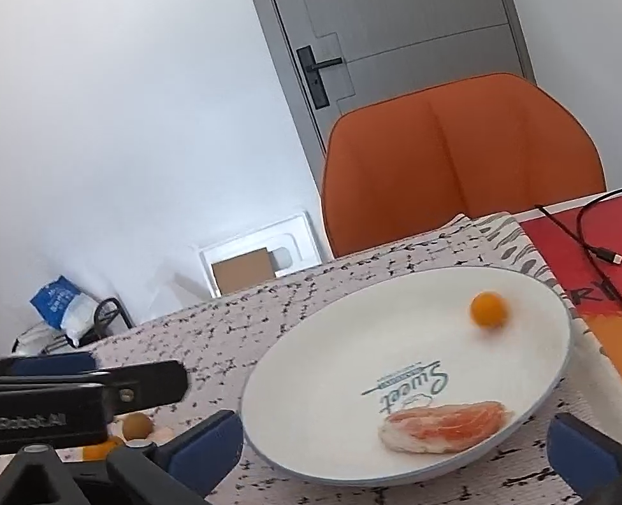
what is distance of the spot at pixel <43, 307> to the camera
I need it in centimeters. The spot at pixel <43, 307> sits 185.2 centimeters from the camera.
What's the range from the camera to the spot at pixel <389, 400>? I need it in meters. The spot at pixel <389, 400> sits 0.289 meters from the camera.
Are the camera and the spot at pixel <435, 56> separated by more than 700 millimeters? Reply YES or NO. YES.
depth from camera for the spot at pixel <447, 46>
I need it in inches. The spot at pixel <447, 46> has a depth from the camera of 61.7 inches.
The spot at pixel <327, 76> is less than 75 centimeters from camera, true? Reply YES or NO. NO.
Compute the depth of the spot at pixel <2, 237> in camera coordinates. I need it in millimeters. From the lens, the spot at pixel <2, 237> is about 2018 millimeters away.
